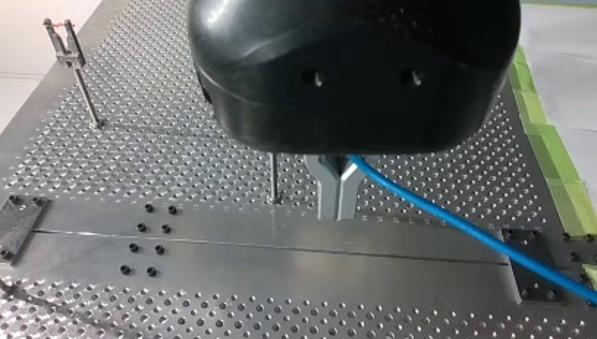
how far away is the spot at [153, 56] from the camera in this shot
The camera is 816 millimeters from the spot at [153, 56].
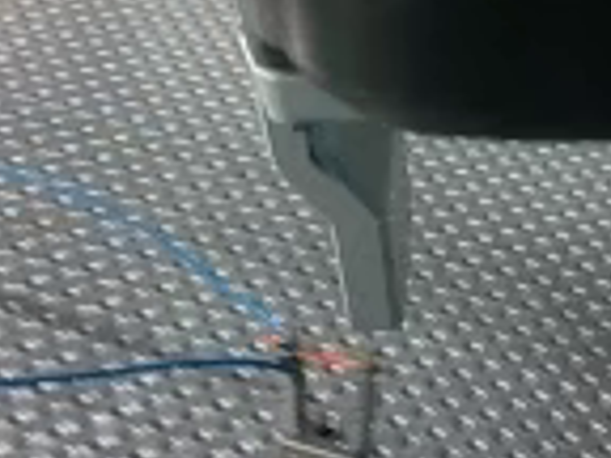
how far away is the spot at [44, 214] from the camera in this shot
The camera is 731 millimeters from the spot at [44, 214].
